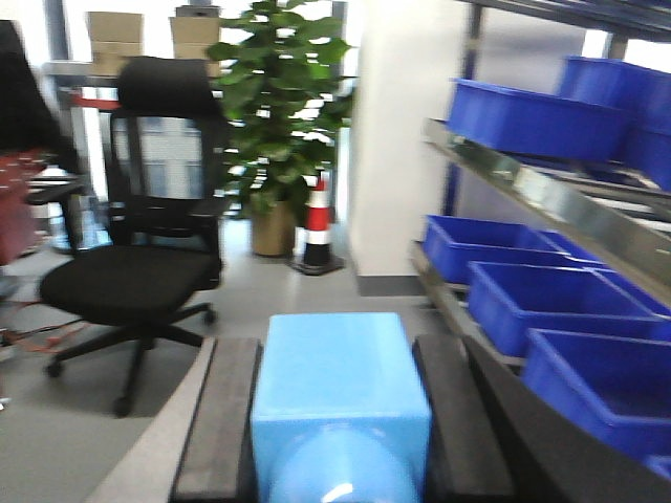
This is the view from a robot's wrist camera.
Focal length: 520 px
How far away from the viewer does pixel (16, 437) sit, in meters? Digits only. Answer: 1.61
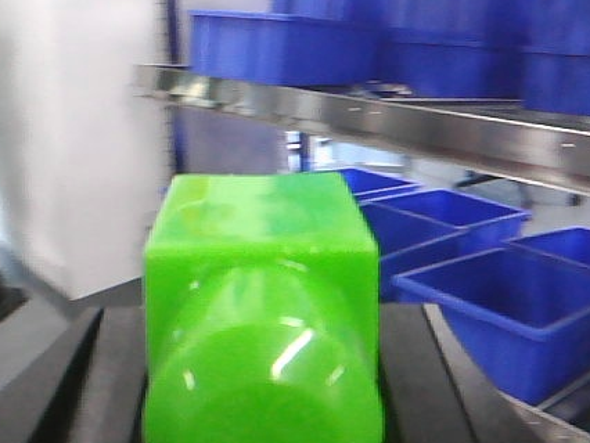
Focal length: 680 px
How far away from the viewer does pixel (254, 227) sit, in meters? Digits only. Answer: 0.10
